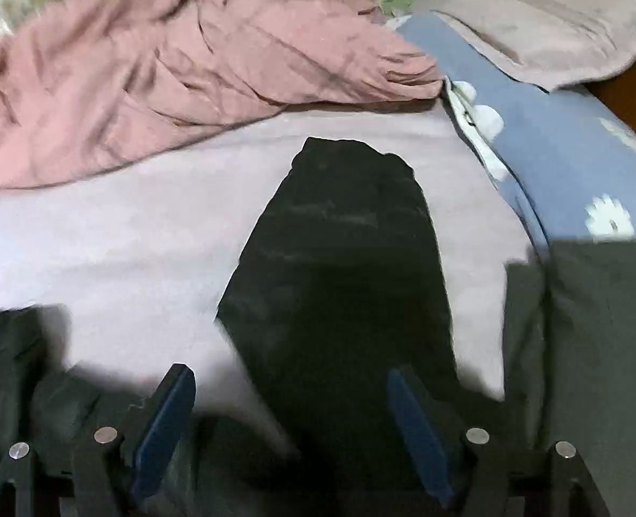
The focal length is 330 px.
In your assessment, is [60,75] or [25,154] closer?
[25,154]

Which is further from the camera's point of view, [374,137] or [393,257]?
[374,137]

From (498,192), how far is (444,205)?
0.077 meters

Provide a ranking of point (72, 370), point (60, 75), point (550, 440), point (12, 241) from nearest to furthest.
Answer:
1. point (550, 440)
2. point (72, 370)
3. point (12, 241)
4. point (60, 75)

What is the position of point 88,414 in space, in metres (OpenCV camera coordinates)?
(-0.127, 0.086, 0.134)

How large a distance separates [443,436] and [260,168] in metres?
0.272

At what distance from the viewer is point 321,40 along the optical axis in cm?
28.7

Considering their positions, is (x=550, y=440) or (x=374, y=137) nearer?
(x=550, y=440)

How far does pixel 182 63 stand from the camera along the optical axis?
11.32 inches

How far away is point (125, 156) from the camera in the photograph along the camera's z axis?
281 mm

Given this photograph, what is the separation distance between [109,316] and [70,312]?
0.138 feet

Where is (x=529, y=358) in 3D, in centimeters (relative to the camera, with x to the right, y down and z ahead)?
(14.6, 6.4, 18.2)

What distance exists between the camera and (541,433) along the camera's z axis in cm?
13.4

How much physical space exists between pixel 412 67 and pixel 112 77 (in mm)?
341

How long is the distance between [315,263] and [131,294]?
0.454 feet

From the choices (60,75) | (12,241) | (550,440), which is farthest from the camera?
(60,75)

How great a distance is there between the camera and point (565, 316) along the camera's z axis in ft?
0.566

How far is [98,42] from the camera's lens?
0.328m

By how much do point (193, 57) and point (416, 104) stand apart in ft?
0.885

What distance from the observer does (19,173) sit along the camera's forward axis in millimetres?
258

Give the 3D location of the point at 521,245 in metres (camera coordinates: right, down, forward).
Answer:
(0.188, -0.015, 0.261)

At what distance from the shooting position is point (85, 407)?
136mm

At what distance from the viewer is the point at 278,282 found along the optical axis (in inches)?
8.05
